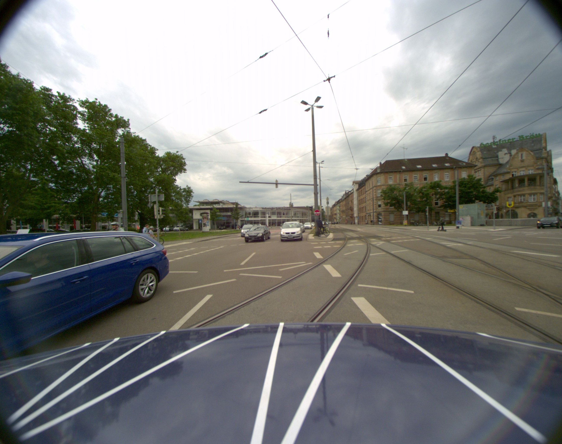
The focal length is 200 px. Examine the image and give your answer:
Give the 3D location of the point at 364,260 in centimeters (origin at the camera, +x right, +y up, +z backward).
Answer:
(353, -156, -849)

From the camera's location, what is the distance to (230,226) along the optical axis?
242 ft

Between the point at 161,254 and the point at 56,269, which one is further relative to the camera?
the point at 161,254

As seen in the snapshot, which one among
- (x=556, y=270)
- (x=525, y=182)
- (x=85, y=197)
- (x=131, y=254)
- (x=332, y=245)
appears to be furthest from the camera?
(x=525, y=182)

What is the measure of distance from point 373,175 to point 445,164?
61.9 ft

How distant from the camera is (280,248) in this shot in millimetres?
12837

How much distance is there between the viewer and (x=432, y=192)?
45.8 m

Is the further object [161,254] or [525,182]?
[525,182]

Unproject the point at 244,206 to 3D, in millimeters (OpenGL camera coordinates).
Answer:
(-12189, 5758, -63140)

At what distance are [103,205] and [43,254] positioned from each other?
123 ft

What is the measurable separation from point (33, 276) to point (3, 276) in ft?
1.94

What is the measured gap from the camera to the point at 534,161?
193 feet

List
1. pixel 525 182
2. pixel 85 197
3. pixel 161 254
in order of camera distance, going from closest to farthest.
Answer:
pixel 161 254 < pixel 85 197 < pixel 525 182

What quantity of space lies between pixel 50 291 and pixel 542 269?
11931 mm

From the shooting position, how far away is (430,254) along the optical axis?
30.8 feet

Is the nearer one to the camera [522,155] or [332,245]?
[332,245]

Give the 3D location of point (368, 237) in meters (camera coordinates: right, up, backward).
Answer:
(8.32, -1.32, -18.94)

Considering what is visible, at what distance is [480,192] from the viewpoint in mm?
44655

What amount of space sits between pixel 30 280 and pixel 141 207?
1734 inches

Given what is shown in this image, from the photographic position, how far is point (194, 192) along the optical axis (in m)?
42.7

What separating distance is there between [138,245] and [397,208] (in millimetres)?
57026

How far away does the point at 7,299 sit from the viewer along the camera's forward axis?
200 cm

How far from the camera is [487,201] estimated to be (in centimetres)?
4437
